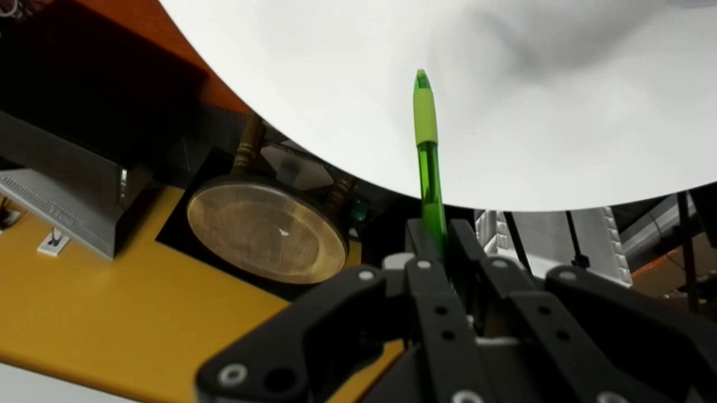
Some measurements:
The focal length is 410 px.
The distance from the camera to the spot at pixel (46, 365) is 1.22 meters.
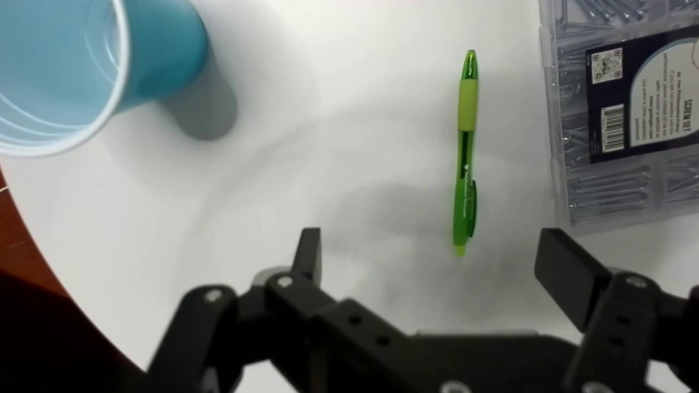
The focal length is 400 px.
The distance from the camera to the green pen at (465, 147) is 0.25 meters.
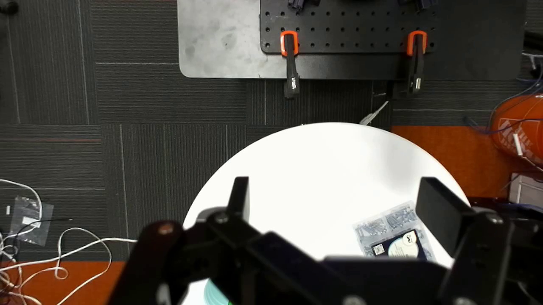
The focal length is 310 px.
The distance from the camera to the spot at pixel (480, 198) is 1.26 meters.
